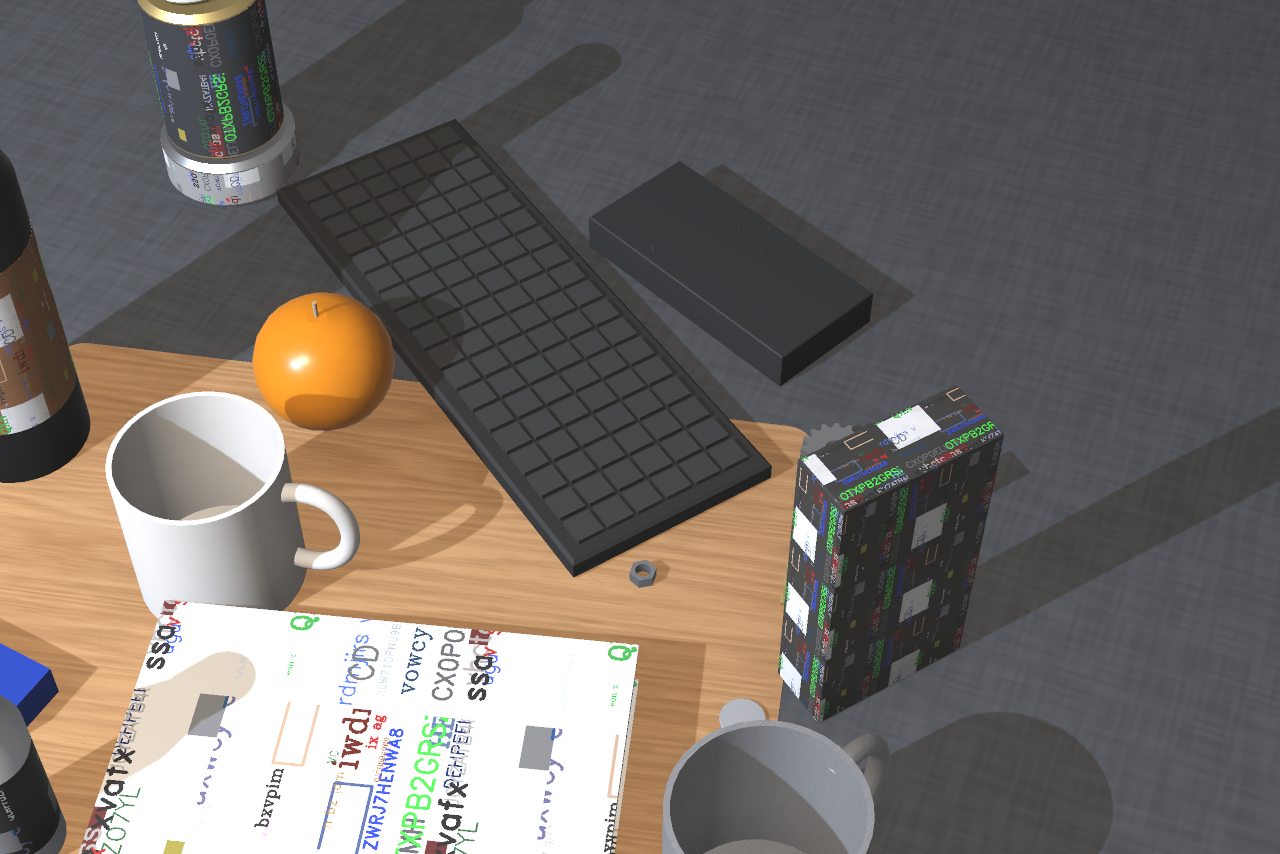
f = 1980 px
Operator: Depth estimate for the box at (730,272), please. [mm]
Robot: 1188 millimetres
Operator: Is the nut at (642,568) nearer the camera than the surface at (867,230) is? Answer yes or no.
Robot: yes
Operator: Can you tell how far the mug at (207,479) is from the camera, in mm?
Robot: 1076 millimetres
